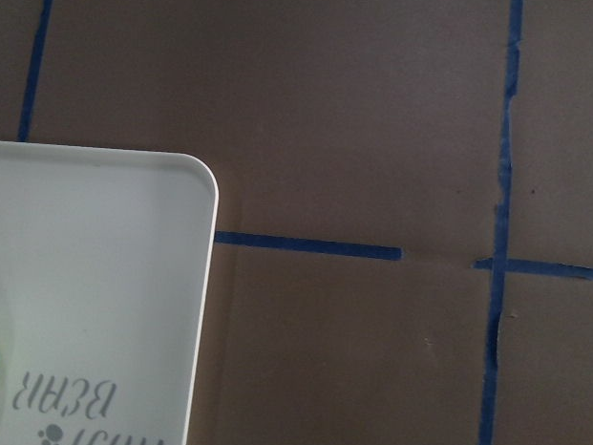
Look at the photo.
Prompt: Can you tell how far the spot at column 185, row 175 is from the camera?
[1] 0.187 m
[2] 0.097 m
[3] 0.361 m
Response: 3

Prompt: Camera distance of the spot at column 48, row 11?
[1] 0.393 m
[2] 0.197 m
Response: 1

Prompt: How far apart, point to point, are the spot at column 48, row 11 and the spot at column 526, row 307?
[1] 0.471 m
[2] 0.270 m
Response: 1

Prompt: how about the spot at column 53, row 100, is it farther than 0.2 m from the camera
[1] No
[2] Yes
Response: 2

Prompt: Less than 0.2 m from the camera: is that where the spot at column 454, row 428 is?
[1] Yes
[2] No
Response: 2

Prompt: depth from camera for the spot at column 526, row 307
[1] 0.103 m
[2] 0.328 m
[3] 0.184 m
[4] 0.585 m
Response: 2

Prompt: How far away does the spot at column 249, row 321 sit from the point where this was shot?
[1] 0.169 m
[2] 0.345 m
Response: 2

